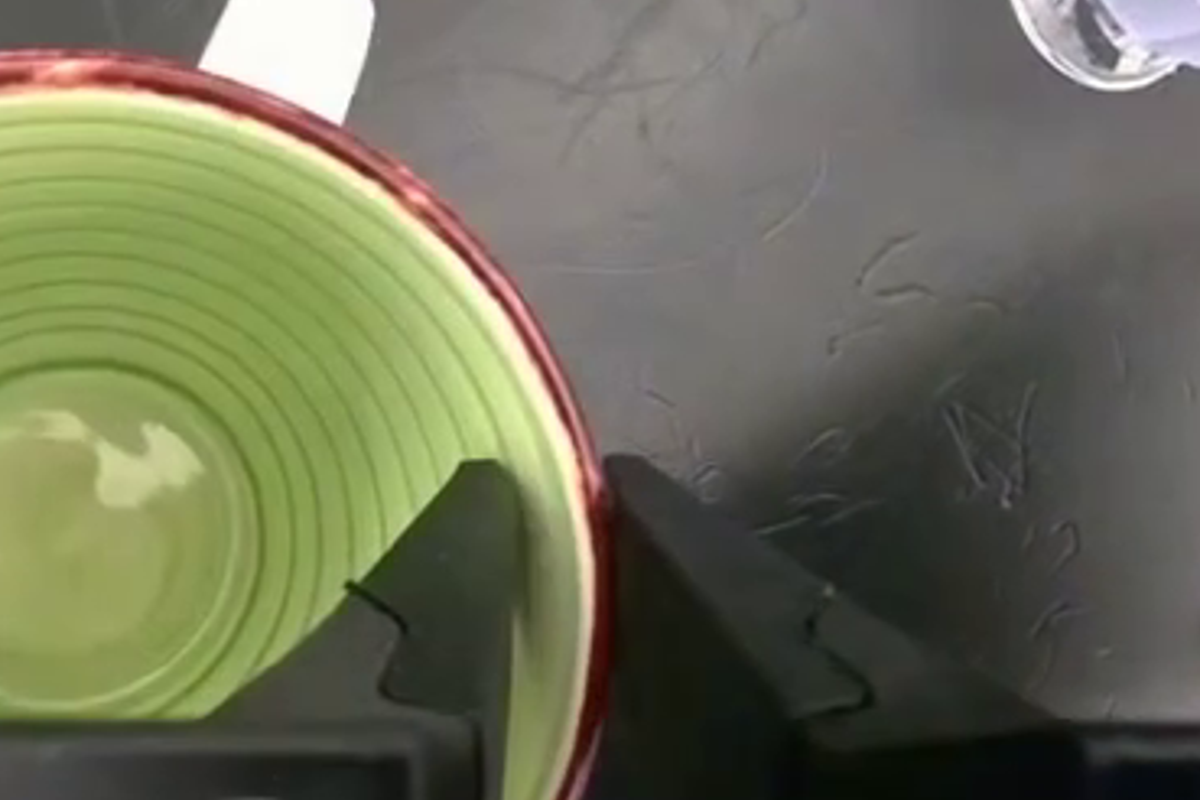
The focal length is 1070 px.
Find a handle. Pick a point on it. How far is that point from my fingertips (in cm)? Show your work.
Where the fingertips would meet: at (553, 506), depth ≈ 10.9 cm
Handle: at (291, 30), depth ≈ 19.1 cm
Ahead = object depth - fingertip depth = 19.1 - 10.9 = 8.2 cm
Right of the fingertips ≈ -3.9 cm
Down from the fingertips ≈ -7.1 cm
Straight-line distance = √(ahead² + right² + down²) = √(8.2² + (-3.9)² + (-7.1)²) = 11.5 cm
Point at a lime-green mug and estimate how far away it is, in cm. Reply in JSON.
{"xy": [24, 479], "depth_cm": 12.9}
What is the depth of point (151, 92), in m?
0.09
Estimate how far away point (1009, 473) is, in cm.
24.7
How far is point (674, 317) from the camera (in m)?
0.22
